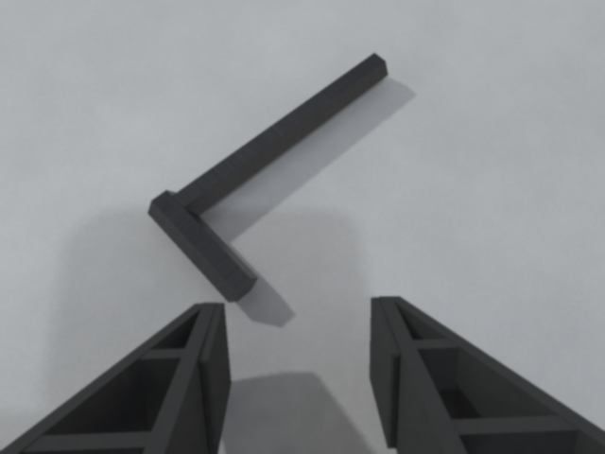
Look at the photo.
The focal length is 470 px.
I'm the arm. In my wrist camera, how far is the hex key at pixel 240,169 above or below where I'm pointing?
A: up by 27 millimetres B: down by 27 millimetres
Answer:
A: up by 27 millimetres
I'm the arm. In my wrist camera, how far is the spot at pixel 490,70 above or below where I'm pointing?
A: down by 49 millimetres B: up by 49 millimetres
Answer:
B: up by 49 millimetres
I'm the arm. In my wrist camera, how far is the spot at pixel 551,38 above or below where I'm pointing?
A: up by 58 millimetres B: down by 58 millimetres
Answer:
A: up by 58 millimetres
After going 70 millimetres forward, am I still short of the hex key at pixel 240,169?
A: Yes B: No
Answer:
B: No
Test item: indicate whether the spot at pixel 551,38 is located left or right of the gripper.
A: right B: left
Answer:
A: right
